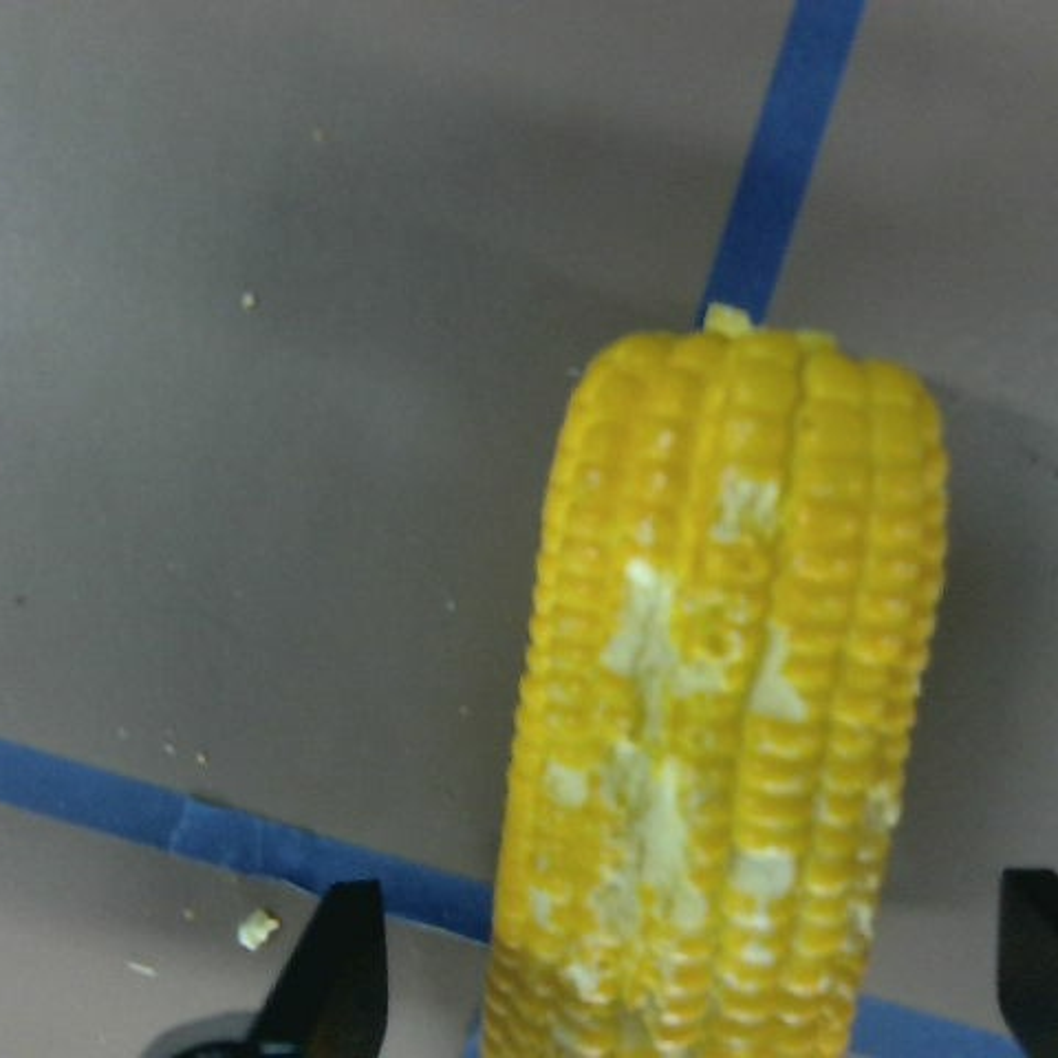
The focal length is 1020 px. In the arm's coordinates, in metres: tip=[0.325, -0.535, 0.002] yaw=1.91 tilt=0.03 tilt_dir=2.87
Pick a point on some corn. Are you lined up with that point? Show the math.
Corn: pixel (724, 728)
Where the gripper would land: (684, 899)
Gap right in the image: about 0.001 m
Gap up in the image: about 0.040 m
Image right, in the arm's axes = (cos(yaw), sin(yaw)) = (cos(1.91), sin(1.91)) = (-0.333, 0.943)
Image up, in the arm's axes = (-sin(yaw), cos(yaw)) = (-0.943, -0.333)
Move = gap right * image right + gap up * image up = 0.001 * (-0.333, 0.943) + 0.040 * (-0.943, -0.333) = (-0.038, -0.012) m
New position = tip + move = (0.325, -0.535) + (-0.038, -0.012) = (0.287, -0.547) m
Length of the move = sqrt((-0.038)^2 + (-0.012)^2) = 0.040 m
Lined up (within 0.02 m)? 0.040 >= 0.02, so no
